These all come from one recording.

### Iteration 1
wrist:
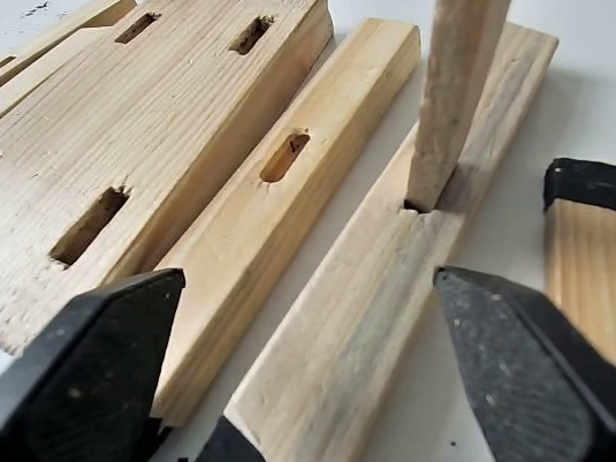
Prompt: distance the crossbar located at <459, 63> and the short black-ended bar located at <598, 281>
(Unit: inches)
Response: 3.1

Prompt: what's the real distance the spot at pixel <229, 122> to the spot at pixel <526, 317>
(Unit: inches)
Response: 5.5

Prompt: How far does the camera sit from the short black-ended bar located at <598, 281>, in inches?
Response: 4.1

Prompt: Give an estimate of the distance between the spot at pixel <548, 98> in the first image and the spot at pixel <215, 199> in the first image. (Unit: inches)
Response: 6.3

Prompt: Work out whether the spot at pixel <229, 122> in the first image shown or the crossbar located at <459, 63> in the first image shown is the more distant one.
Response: spot at pixel <229, 122> in the first image shown


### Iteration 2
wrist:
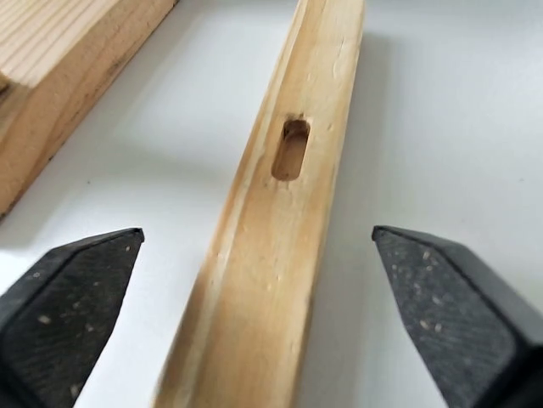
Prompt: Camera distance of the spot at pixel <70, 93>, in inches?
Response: 6.0

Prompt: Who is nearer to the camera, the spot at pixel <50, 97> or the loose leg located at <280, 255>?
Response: loose leg located at <280, 255>


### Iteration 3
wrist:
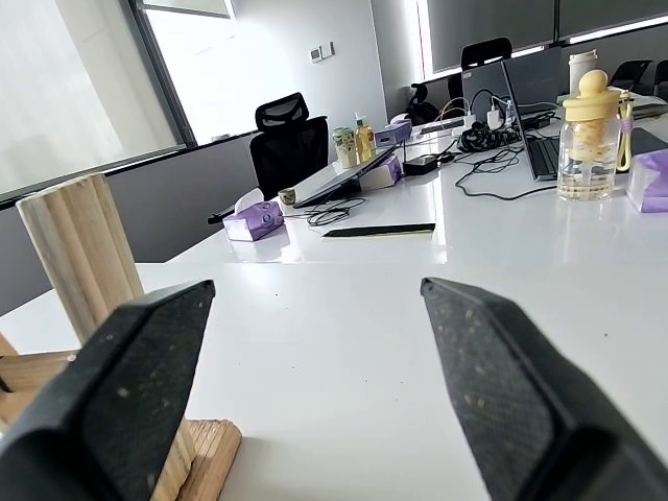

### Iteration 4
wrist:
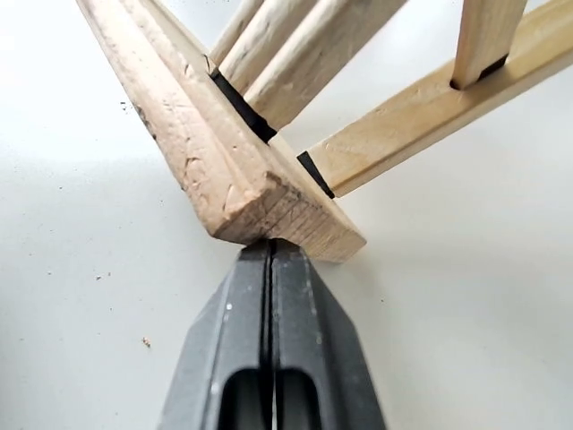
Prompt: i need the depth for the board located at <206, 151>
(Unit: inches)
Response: 3.1

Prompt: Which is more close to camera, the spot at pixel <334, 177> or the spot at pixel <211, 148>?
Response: spot at pixel <211, 148>

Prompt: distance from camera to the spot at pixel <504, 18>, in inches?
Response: 3.7

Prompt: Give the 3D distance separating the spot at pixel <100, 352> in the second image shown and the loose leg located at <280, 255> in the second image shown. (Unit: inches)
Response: 2.4

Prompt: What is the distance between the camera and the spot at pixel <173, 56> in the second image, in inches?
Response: 7.1


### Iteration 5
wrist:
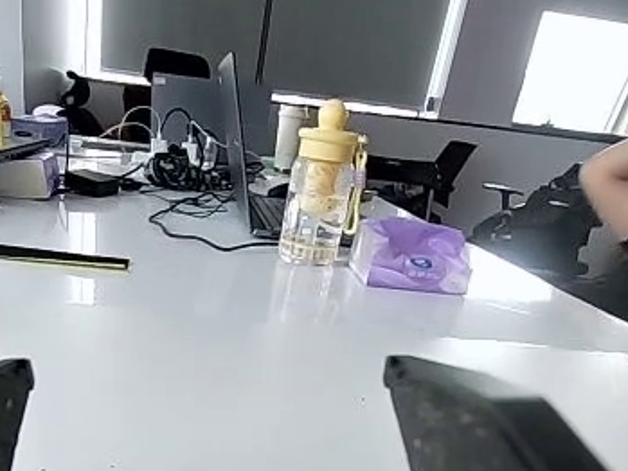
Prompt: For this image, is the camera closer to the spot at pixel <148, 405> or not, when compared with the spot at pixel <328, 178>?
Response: yes

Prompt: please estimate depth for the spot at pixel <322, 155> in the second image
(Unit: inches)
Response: 4.1

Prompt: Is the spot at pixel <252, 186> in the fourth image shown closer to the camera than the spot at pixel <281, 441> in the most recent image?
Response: yes

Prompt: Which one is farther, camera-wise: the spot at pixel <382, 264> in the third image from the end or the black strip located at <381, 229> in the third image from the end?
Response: black strip located at <381, 229> in the third image from the end

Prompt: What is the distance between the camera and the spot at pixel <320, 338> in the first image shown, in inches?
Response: 4.1

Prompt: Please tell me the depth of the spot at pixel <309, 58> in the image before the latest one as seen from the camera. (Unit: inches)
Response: 3.1

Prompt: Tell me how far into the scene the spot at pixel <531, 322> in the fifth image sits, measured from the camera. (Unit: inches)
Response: 23.8

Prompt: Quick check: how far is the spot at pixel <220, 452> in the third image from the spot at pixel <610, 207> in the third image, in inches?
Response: 23.8

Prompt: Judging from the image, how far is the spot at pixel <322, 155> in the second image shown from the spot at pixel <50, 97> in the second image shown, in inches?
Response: 6.0

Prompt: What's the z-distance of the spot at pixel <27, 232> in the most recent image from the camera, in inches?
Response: 24.9

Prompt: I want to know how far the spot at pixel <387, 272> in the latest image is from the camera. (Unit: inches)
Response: 25.5

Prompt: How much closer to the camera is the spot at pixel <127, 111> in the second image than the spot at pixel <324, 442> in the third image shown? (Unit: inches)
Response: 3.6

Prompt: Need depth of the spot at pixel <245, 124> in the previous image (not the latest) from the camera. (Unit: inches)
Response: 3.4

